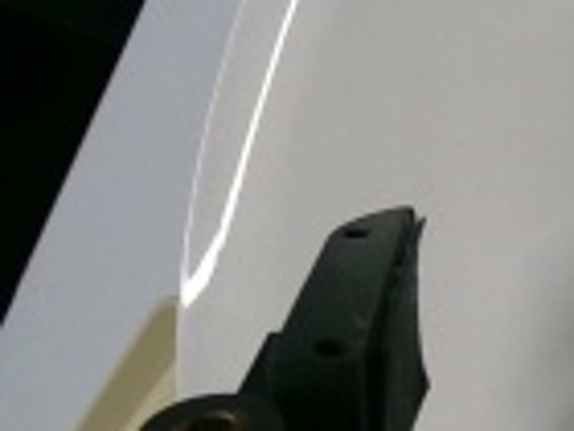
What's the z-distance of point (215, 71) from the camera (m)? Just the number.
0.356
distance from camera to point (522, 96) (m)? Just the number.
0.150
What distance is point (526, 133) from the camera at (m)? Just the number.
0.146
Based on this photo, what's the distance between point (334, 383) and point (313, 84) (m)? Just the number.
0.169
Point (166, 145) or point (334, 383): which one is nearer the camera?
point (334, 383)
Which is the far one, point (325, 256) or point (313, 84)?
point (313, 84)
